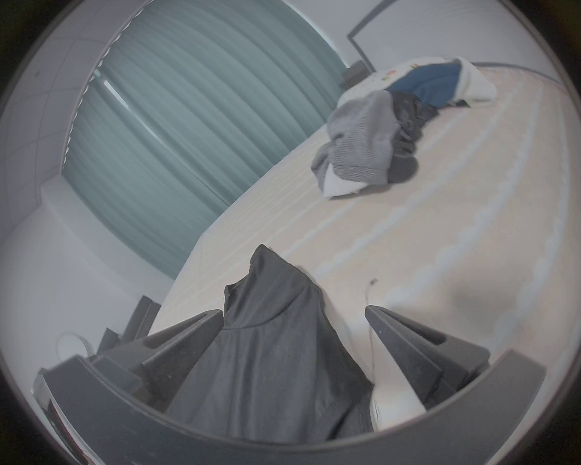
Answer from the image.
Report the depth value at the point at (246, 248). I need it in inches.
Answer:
15.9 inches
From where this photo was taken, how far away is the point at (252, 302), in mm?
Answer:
230 millimetres
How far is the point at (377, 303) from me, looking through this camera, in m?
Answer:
0.124 metres
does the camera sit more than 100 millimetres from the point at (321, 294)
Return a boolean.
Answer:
true
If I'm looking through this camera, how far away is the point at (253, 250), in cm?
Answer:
36.7 centimetres
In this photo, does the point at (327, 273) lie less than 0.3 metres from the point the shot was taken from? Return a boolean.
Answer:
true
